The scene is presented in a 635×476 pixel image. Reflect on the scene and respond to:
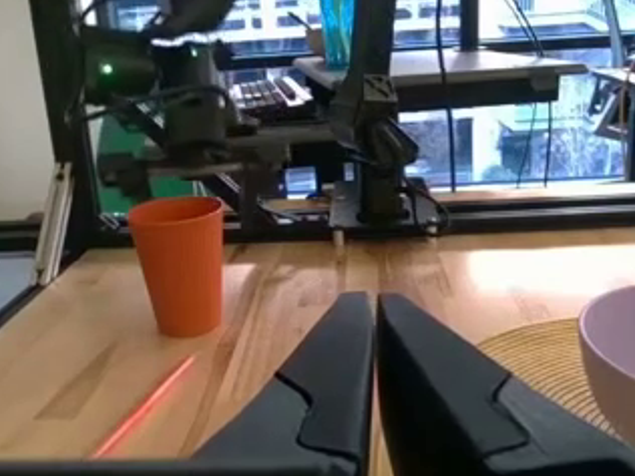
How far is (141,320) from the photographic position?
1.871 feet

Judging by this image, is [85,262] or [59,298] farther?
[85,262]

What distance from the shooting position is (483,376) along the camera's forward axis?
0.076 meters

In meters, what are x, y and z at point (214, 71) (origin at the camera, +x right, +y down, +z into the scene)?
(-0.098, -0.158, 0.614)

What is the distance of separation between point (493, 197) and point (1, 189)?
2847 millimetres

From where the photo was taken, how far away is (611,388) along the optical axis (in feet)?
1.031

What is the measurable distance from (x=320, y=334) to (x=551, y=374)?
0.407 metres

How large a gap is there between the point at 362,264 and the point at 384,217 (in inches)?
3.82

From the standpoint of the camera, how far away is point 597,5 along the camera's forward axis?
3.262 m

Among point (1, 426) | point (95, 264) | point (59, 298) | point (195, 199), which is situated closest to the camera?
point (1, 426)

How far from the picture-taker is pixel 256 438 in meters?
0.062

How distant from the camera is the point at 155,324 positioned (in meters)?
0.560

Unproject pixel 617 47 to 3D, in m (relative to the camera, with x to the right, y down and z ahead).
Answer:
(1.370, -0.872, 2.948)

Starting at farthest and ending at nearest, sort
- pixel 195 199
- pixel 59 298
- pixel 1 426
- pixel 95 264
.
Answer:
pixel 95 264
pixel 59 298
pixel 195 199
pixel 1 426

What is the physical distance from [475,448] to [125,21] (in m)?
0.655

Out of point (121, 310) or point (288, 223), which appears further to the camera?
point (288, 223)

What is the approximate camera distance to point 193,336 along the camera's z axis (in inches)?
21.16

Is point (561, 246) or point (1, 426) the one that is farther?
point (561, 246)

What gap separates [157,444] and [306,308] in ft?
0.667

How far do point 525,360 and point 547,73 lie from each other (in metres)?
0.770

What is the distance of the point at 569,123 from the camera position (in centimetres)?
323.2

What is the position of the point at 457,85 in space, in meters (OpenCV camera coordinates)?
(0.230, -0.252, 1.070)

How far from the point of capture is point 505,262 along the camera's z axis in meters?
0.653
